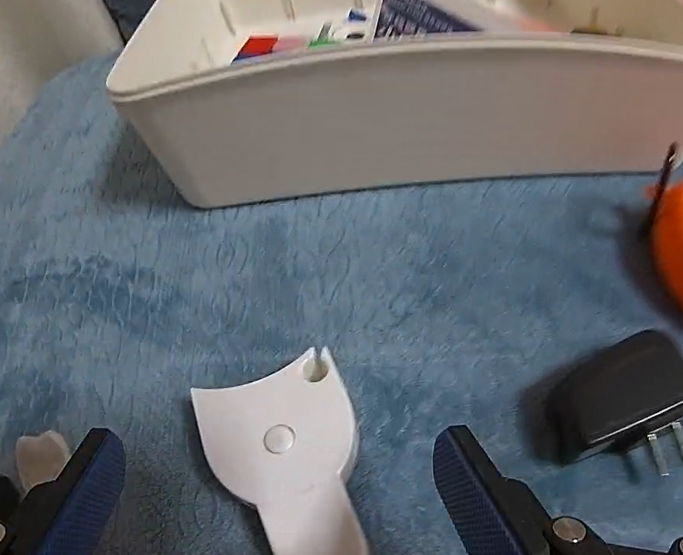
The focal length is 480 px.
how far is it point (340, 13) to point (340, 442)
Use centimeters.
34.6
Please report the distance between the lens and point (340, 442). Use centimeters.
14.3
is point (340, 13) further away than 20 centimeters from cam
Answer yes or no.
Yes.
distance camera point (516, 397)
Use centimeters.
16.4
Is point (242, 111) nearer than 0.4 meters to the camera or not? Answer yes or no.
Yes.
